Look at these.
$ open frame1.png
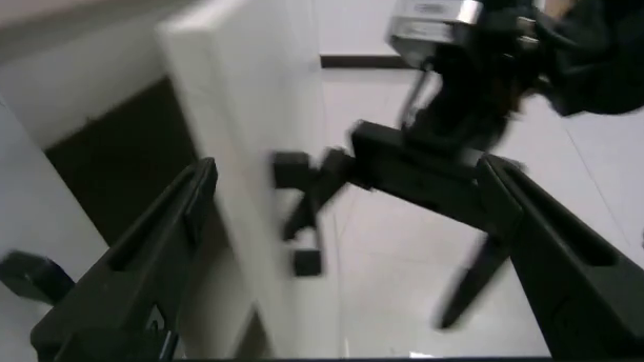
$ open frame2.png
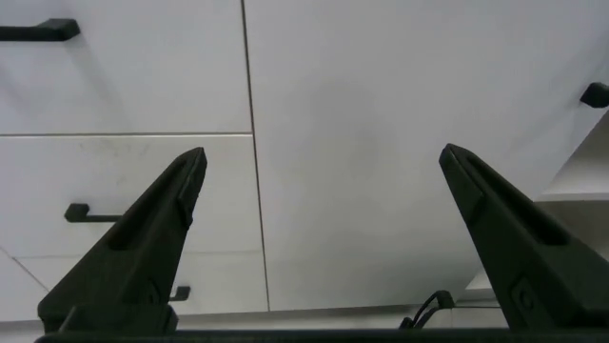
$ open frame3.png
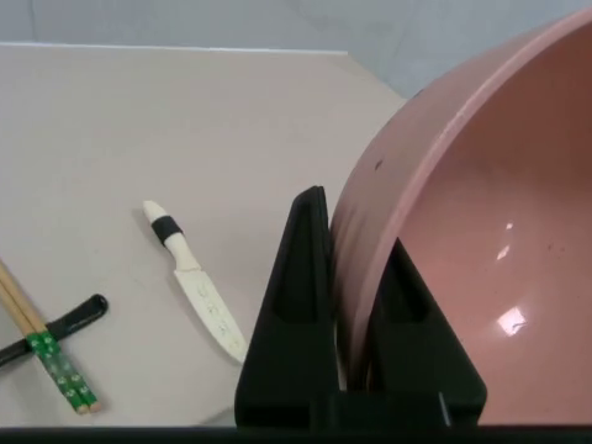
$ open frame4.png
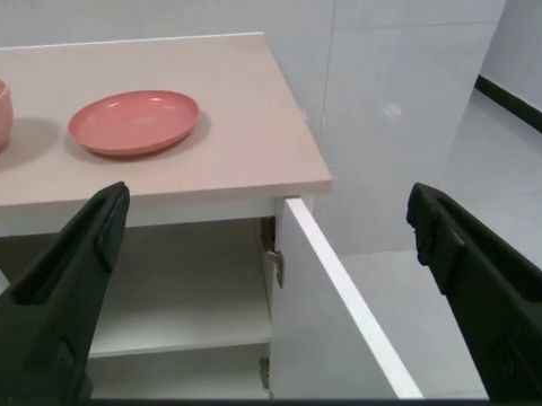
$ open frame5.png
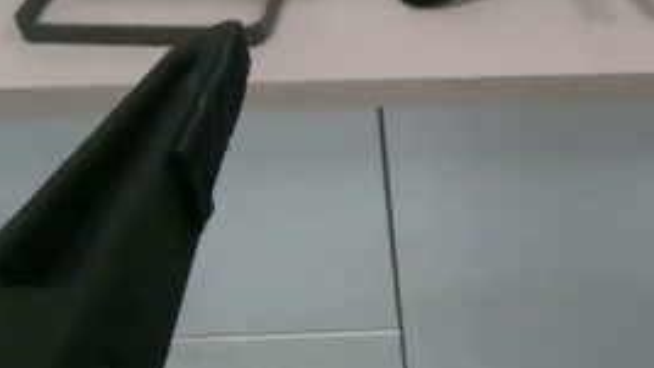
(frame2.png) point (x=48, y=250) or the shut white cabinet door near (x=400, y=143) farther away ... Point (x=48, y=250)
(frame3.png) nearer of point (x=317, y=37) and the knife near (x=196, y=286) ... The knife near (x=196, y=286)
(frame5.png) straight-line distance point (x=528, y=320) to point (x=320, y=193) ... 18.3 cm
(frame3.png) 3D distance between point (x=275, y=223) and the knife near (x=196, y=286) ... 13.8 cm
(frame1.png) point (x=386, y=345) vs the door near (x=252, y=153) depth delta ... 62.5 cm
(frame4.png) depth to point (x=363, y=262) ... 127.8 cm
